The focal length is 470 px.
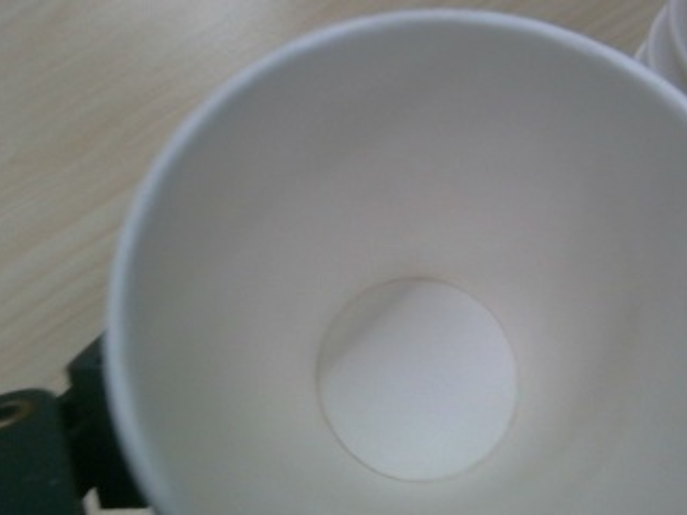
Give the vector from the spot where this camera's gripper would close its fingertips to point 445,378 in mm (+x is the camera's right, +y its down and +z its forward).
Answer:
(12, 27, 17)

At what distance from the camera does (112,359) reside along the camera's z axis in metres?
0.064

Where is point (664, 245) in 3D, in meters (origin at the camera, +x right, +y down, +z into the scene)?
(0.054, -0.002, 0.074)

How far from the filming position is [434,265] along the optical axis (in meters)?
0.132

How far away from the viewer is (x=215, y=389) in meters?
0.081

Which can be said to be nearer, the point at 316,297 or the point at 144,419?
the point at 144,419

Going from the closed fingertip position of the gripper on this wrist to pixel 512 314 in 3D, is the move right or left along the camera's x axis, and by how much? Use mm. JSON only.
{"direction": "right", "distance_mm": 29}

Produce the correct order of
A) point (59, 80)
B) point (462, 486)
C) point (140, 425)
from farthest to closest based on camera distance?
point (59, 80), point (462, 486), point (140, 425)

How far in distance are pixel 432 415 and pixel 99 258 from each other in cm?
12.9

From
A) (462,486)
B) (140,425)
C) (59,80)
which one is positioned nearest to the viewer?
(140,425)

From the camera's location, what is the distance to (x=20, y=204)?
18.6 centimetres

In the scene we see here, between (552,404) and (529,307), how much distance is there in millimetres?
25

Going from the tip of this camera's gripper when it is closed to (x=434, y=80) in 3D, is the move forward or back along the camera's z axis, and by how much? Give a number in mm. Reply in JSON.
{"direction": "back", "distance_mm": 35}

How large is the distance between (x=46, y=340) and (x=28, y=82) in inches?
4.79

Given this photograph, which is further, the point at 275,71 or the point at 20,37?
the point at 20,37

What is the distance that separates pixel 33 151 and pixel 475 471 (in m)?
0.203

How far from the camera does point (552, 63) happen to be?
0.071 meters

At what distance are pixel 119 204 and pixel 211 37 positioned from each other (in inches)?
3.52

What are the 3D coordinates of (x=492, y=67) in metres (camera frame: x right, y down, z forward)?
(0.024, -0.031, 0.074)

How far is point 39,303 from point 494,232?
156 millimetres

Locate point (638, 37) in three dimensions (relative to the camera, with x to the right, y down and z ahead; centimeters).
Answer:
(12.9, -9.6, 19.3)

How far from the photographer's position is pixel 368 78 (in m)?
0.078

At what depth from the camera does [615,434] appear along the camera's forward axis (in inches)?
3.04

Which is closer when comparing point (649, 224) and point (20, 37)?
point (649, 224)

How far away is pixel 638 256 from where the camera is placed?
0.258 ft

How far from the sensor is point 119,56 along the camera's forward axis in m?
0.214

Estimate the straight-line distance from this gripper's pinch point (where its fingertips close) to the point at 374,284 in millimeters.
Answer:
29
